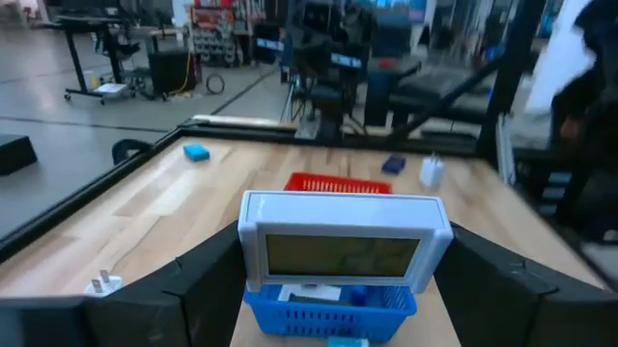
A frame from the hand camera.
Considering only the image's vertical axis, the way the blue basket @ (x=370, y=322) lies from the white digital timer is down.
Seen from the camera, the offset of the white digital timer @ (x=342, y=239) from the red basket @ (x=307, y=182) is 0.02 metres right, 0.01 metres down and 0.40 metres back.
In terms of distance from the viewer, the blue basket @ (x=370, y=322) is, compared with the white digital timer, farther.
